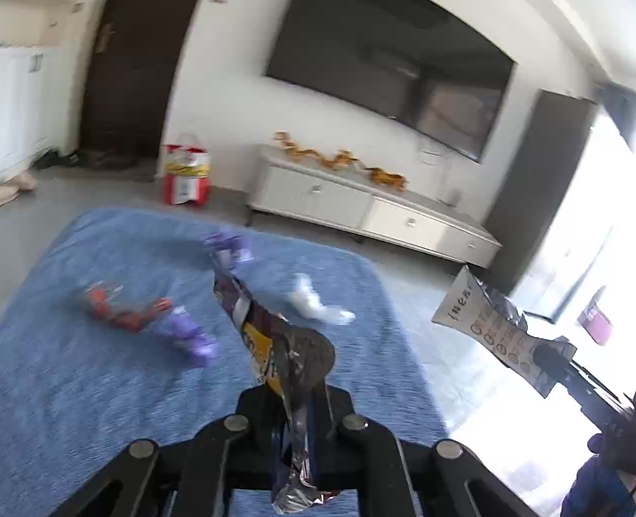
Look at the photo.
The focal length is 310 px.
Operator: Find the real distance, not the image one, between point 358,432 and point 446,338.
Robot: About 150.5 centimetres
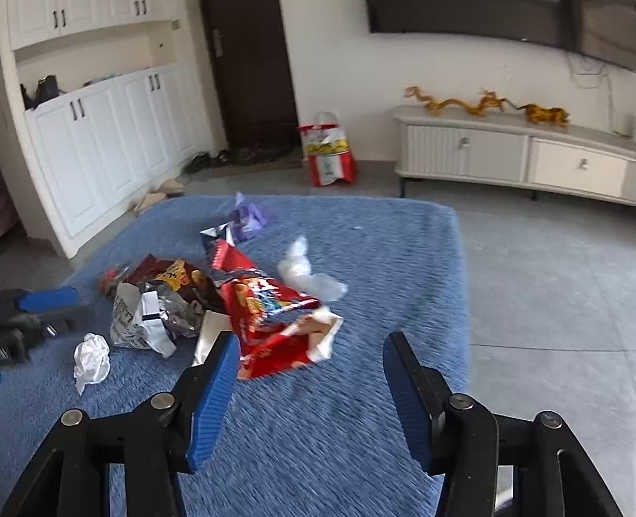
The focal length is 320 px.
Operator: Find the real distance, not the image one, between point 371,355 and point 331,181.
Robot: About 153.3 centimetres
